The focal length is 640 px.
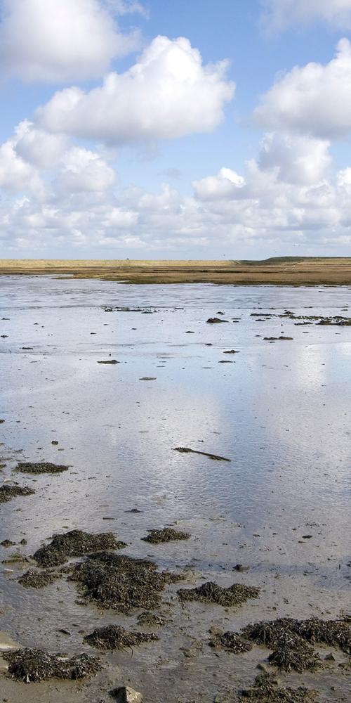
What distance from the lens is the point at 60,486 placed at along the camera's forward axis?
8.17m

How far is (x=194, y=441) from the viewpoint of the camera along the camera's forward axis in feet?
33.4

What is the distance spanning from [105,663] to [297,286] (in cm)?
6448

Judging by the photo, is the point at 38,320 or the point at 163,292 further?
the point at 163,292

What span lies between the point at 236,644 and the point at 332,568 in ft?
5.14

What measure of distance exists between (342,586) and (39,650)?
8.77 feet

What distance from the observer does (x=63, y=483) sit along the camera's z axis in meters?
8.30

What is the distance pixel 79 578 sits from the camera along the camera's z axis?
5.90 m

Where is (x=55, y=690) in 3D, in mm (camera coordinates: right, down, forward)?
(-825, 2321, 4402)

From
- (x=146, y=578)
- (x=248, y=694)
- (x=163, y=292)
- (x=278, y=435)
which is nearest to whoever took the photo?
(x=248, y=694)

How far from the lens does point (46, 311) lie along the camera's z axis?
36688 millimetres

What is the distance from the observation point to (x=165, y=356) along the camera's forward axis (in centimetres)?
1923

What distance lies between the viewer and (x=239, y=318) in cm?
3175

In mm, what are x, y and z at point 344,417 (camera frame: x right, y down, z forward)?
(3059, 1189, 11641)

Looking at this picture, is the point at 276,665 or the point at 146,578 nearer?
the point at 276,665

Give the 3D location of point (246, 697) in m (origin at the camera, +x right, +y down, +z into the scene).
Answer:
(0.47, 2.32, 4.30)

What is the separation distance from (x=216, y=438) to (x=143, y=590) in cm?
489

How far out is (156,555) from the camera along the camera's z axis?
630 cm

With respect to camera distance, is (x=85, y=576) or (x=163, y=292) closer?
(x=85, y=576)

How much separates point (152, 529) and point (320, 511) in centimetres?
197

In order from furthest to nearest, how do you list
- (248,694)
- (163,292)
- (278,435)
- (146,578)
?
(163,292)
(278,435)
(146,578)
(248,694)

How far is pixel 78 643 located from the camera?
489 cm

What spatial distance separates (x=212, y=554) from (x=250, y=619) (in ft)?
3.84
